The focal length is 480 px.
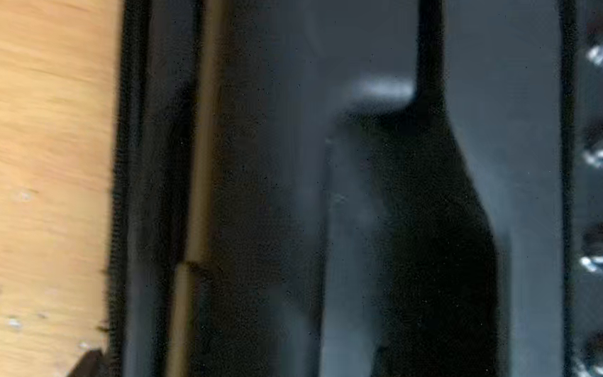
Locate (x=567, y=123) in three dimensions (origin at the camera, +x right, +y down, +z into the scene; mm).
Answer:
(53, -14, 107)

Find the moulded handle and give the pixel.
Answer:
(311, 113)

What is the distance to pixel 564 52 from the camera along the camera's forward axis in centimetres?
10.6

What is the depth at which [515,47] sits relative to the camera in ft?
0.319

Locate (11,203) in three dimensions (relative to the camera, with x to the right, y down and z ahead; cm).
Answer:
(-15.7, 0.9, 24.0)

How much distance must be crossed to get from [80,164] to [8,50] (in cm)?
7.3

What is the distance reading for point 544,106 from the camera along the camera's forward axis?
3.98 inches

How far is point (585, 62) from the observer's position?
10.8 centimetres

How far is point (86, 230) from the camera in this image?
256mm

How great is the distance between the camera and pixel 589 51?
108 mm

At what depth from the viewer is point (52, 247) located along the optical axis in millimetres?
249

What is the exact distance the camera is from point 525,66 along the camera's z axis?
0.098 metres
